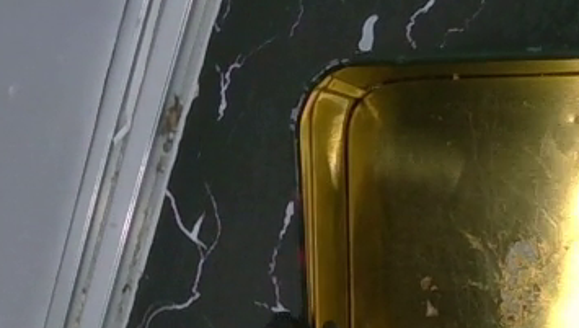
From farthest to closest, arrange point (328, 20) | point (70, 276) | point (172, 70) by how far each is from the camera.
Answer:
point (70, 276) → point (172, 70) → point (328, 20)

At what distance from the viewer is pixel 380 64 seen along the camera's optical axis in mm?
178

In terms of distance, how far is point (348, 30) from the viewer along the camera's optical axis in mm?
204

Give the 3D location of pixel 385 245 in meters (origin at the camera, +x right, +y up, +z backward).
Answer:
(0.025, -0.022, -0.183)

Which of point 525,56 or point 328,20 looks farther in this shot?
point 328,20

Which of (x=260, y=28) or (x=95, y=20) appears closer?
(x=260, y=28)

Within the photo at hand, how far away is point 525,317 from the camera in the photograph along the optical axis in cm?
17.4

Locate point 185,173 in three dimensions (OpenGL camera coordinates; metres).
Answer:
(-0.033, -0.004, -0.229)

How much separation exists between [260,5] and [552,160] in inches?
3.79

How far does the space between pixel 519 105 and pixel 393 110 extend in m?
0.031

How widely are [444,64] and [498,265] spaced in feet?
0.170

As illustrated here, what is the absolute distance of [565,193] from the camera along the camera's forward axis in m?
0.170

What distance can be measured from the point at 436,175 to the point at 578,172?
34 millimetres

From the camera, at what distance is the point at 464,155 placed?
176 millimetres

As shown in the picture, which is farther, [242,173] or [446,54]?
[242,173]

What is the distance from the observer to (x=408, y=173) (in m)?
0.180

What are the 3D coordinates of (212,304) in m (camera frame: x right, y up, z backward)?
(-0.025, -0.046, -0.227)

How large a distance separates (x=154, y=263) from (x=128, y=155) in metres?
0.037

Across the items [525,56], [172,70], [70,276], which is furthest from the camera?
[70,276]

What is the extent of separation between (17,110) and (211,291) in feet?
0.283

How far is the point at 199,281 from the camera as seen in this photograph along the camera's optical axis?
22.9cm

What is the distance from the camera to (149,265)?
237 mm

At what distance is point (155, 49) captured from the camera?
0.232m
